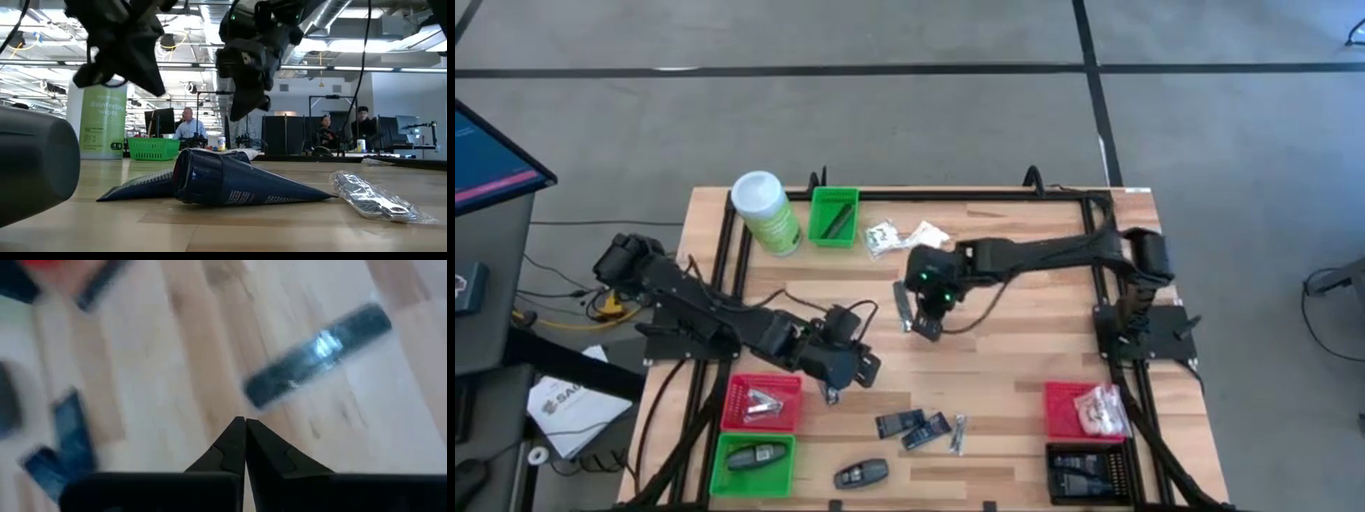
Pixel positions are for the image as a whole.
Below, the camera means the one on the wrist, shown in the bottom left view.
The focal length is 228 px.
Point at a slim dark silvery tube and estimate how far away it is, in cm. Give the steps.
Position in the image: (318, 354)
Endpoints: (247, 397), (384, 313)
Apparent span = √((384 − 247)² + (397 − 313)²) = 161 px
Physical span ≈ 13.1 cm
Depth = focal length × physical span ÷ apparent span = 228 × 13.1 ÷ 161 = 18.6 cm
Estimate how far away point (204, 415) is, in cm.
22.0
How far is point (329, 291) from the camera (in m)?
0.19
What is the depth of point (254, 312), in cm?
21.3
